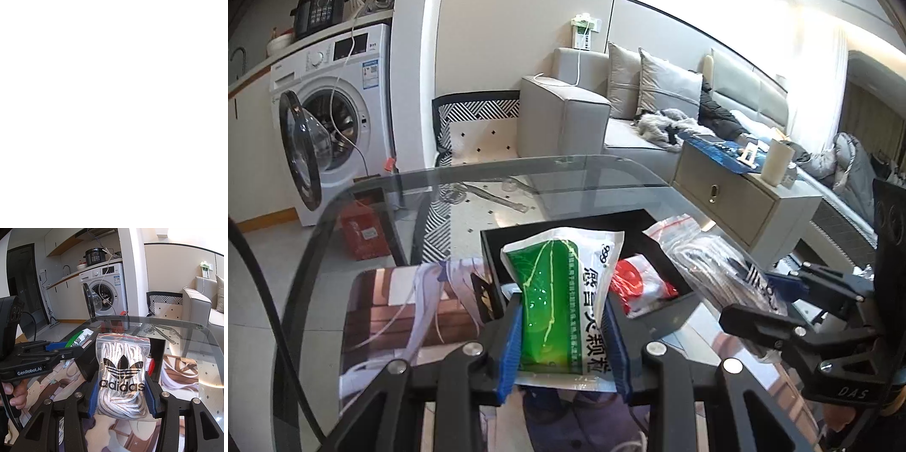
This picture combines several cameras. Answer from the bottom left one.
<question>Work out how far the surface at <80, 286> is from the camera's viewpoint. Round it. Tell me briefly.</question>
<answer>140 cm or so.</answer>
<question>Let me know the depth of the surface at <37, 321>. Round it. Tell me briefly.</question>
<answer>The depth is 258 cm.</answer>
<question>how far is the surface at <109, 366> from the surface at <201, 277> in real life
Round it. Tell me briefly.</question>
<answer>Straight line: 153 cm.</answer>
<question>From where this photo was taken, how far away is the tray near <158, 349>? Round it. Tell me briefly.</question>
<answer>It's about 24 cm away.</answer>
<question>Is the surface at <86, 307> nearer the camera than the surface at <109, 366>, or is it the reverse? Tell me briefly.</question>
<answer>Pretty sure it's the surface at <109, 366>.</answer>
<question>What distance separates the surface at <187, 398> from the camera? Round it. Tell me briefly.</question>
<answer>The depth is 16 cm.</answer>
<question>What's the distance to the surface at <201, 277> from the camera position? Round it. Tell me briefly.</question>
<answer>Roughly 81 cm.</answer>
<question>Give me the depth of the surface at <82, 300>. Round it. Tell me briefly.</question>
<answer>About 156 cm.</answer>
